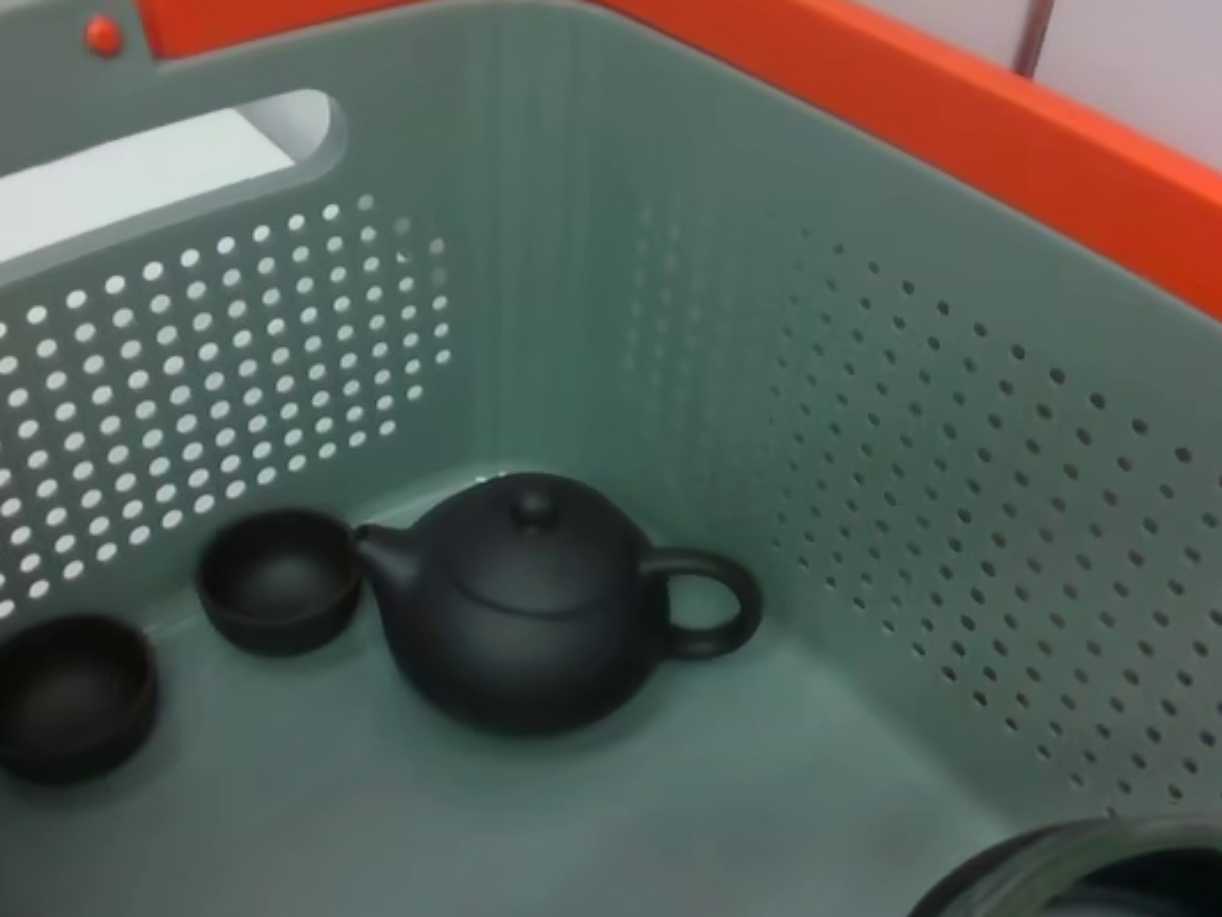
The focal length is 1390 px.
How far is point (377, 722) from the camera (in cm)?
40.3
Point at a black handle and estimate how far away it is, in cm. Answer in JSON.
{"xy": [664, 564], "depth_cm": 40.2}
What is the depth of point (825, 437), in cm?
38.1
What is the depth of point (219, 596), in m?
0.412
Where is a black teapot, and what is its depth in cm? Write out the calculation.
Position in the image: (527, 610)
Edge pixels: (393, 656), (679, 549)
Size in pixels = √((679 − 393)² + (656 − 549)²) = 305 px
Actual size ≈ 8.8 cm
Distance = focal length × actual size / size in pixels = 1390 × 8.8 / 305 = 40.1 cm
